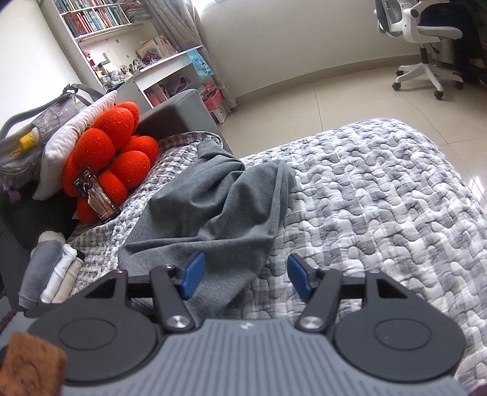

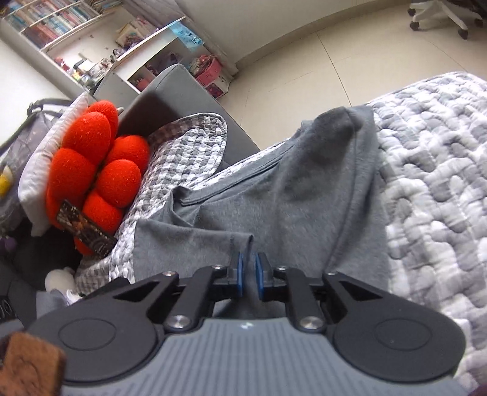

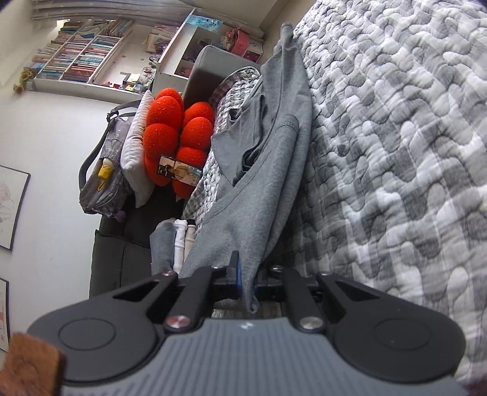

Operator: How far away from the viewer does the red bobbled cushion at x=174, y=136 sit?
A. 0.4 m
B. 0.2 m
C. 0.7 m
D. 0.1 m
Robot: C. 0.7 m
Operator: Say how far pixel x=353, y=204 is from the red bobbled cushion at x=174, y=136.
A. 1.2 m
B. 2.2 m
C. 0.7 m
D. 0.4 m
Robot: C. 0.7 m
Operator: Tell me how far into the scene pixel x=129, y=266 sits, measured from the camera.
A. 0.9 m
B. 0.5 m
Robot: A. 0.9 m
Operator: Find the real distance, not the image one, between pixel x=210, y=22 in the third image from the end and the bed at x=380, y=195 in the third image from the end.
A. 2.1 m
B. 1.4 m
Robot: A. 2.1 m
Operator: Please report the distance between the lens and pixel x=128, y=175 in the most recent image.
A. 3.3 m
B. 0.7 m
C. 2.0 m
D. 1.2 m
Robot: B. 0.7 m
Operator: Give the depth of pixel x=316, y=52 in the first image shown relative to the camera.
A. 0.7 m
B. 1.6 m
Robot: B. 1.6 m
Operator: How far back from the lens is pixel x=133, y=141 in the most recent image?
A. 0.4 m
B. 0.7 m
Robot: B. 0.7 m
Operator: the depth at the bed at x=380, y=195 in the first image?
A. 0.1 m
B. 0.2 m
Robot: B. 0.2 m
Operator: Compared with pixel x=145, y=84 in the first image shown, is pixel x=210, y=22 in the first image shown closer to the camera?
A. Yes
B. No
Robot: B. No
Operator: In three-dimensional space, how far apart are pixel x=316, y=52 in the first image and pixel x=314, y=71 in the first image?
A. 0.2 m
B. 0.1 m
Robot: A. 0.2 m
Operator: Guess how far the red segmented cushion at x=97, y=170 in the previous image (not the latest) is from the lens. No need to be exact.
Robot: 0.5 m
